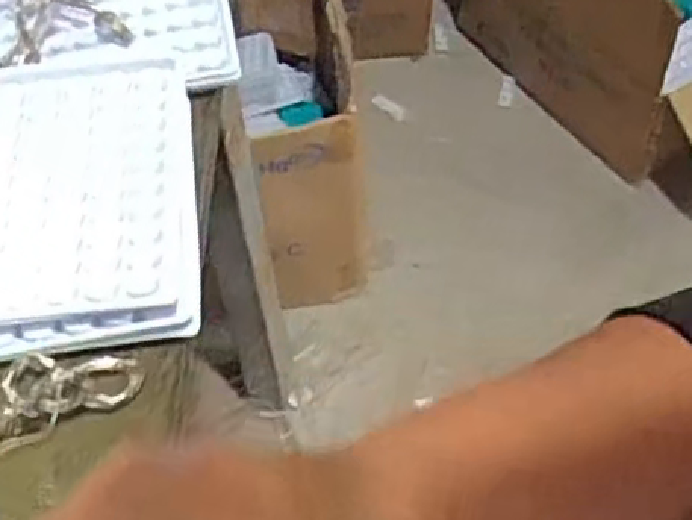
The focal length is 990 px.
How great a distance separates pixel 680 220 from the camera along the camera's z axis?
1.28 meters

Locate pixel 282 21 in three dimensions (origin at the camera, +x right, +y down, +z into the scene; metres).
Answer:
(-0.080, -0.300, 1.244)

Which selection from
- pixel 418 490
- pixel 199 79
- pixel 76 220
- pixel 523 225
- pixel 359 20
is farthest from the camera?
pixel 359 20

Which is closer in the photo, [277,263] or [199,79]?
[199,79]

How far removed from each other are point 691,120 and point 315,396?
1.964 ft

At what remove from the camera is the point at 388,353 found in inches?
47.11

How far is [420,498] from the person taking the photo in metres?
0.23

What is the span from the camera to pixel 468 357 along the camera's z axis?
47.79 inches

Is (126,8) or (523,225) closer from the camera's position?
(126,8)

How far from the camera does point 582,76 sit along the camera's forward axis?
122.5 cm

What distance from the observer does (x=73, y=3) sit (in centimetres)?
48.7

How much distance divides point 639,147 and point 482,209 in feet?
0.68

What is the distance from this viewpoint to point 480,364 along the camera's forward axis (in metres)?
1.21

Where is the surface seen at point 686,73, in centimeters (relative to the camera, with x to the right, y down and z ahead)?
(40.7, -22.2, 118.7)

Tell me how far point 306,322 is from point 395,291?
4.70 inches

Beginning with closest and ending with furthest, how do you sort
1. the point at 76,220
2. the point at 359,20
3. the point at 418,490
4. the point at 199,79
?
the point at 418,490
the point at 76,220
the point at 199,79
the point at 359,20

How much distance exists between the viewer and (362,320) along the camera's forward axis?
1201mm

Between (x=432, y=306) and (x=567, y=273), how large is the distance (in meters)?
0.18

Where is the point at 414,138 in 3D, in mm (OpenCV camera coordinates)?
(96, -171, 1397)

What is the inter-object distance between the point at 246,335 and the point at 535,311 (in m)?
0.41

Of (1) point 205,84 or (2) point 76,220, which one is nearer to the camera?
(2) point 76,220

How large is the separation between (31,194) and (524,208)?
93.7 centimetres

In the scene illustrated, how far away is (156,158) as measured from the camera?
413 millimetres
